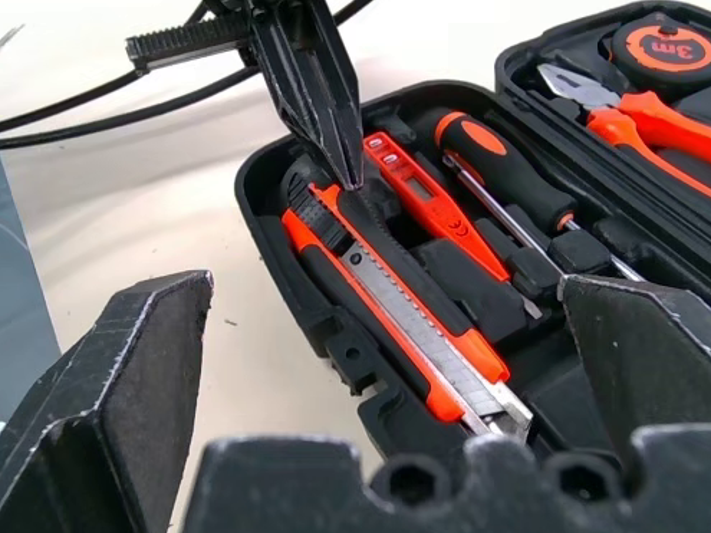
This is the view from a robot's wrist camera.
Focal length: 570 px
**Looking at this photo, is the surface at (527,125) farther from the camera than the surface at (158,289)? Yes or no?**
yes

**Which is nearer to us in this shot, the surface at (606,197) or the surface at (112,190)?**
surface at (606,197)

**What distance separates the surface at (145,157) from the camera? Report lengths in cm. Number only.**
31.9

**At what distance from the camera does the surface at (608,342) appear? Report lengths in cm. Number only.**
8.8

**How far is the surface at (158,289) to the surface at (150,315)? Report lengths in cm. Number only.**
0.9

**distance from camera to the surface at (150,315)? Report lengths in cm. Number only.**
7.3

**Please determine how far apart the surface at (527,125) and the surface at (606,197) are. Report lengths in cm. Number only.**
5.3

